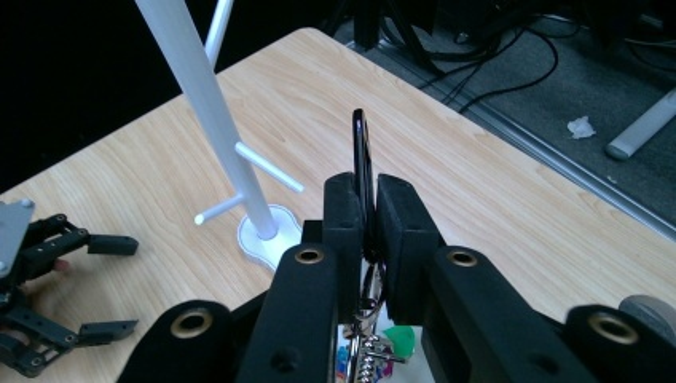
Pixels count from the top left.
Q1. What's the range from the camera to the spot at pixel (534, 254), in cm? No need to be exact. Don't use digits.
A1. thirty-one centimetres

Q2. Pick the farther one: the spot at pixel (265, 90) or the spot at pixel (651, 297).
A2. the spot at pixel (265, 90)

Q3. What is the Euclidean distance between the spot at pixel (601, 31) and the white stand near (209, 112), in cm? No need to be exact. Don't use digits.
A3. one hundred sixty-six centimetres

